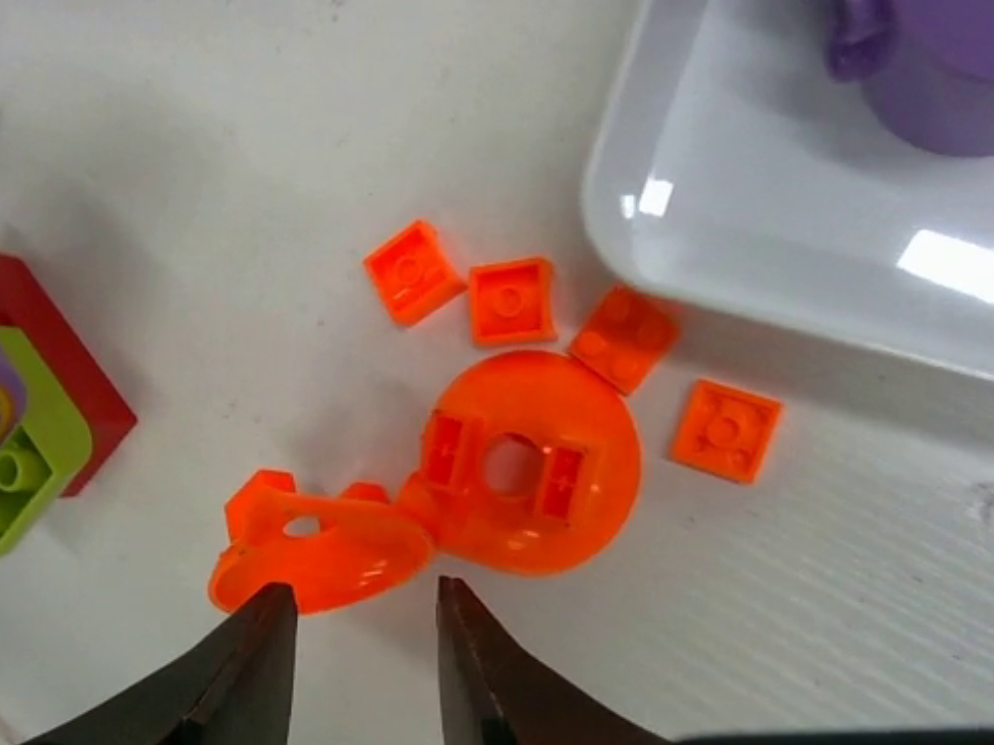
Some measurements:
<question>Which direction, left or right, would you tug the lime green brick at x=37, y=459 to get it nearer the middle of the image?</question>
<answer>Right</answer>
<question>To centre the lime green brick at x=37, y=459 by trimming the frame, which side should I trim, right or left?</question>
<answer>Right</answer>
<question>Hit the white tray at x=748, y=192 from its right side, as seen in the image: would it move toward the picture's middle?</question>
<answer>Yes</answer>
